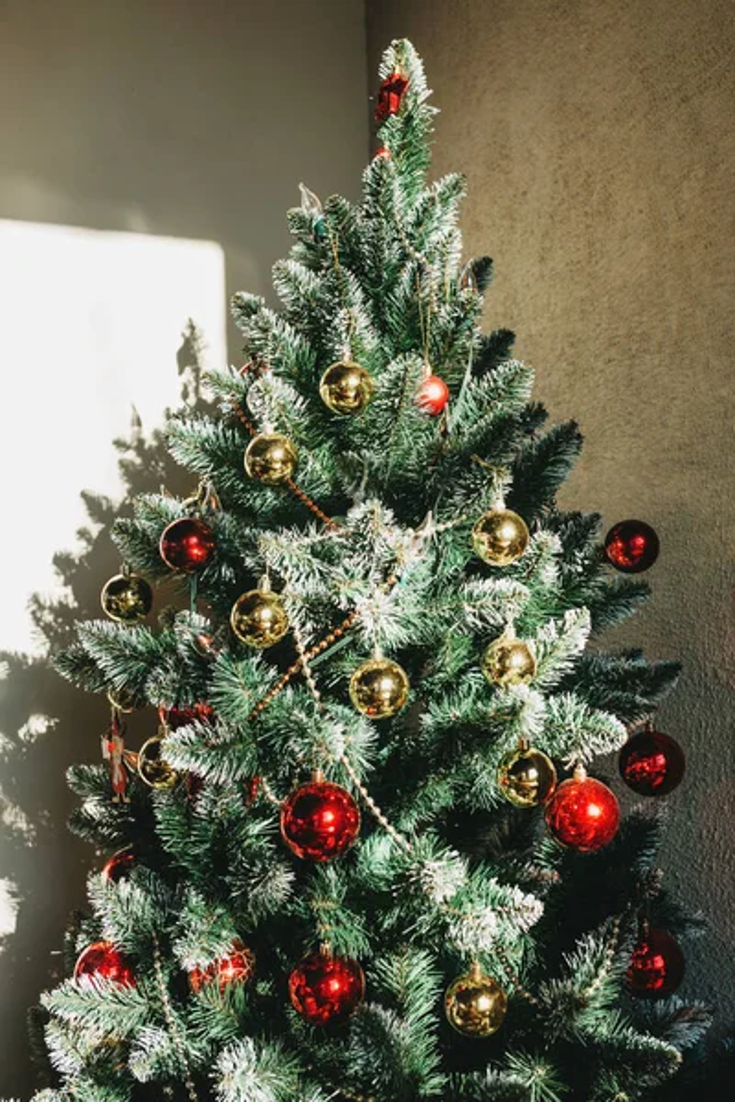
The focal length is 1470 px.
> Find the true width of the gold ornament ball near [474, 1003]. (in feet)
0.2 feet.
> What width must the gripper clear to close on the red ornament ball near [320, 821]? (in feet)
0.2 feet.
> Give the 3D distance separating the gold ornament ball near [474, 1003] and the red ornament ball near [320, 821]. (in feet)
0.7 feet.
